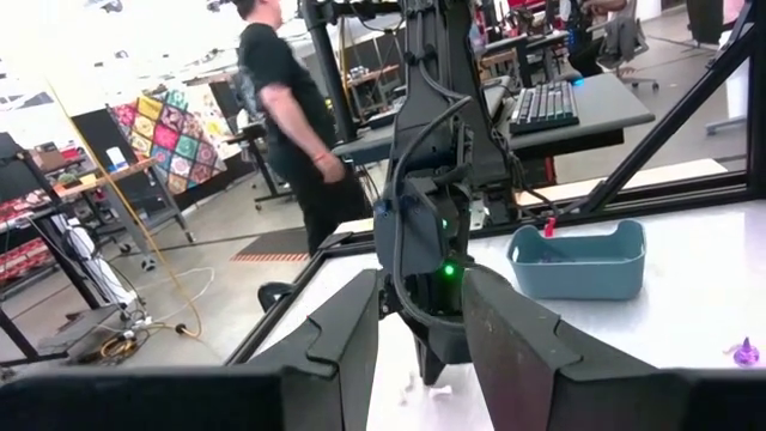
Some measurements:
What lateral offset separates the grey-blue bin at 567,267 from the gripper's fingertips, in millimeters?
198 millimeters right.
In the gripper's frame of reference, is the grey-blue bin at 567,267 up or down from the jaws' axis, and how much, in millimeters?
149 millimeters down.
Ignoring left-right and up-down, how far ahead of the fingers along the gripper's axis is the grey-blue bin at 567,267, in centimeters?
30 centimeters.
